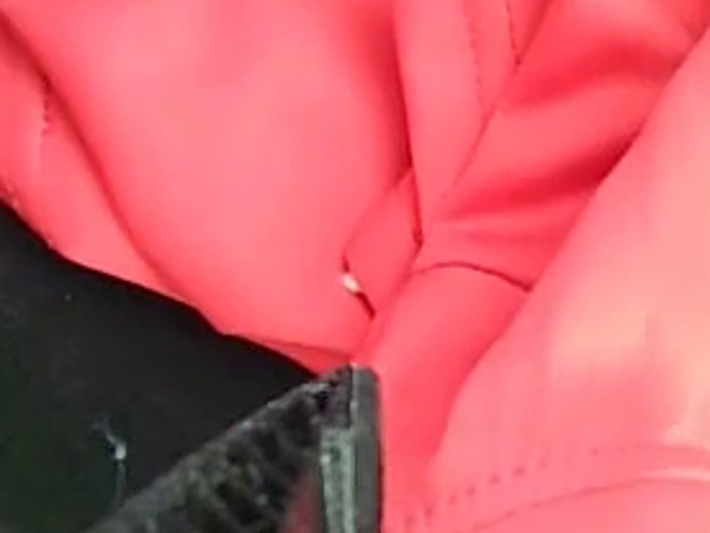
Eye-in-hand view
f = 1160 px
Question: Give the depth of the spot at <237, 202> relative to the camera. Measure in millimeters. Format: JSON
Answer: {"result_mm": 179}

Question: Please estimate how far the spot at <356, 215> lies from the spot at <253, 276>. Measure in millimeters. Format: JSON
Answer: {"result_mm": 18}

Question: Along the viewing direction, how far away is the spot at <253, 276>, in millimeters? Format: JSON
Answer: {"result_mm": 180}

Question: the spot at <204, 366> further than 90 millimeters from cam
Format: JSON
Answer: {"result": true}

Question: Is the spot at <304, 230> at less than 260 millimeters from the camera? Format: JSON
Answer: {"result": true}

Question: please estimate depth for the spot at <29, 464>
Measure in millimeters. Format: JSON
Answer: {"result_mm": 222}

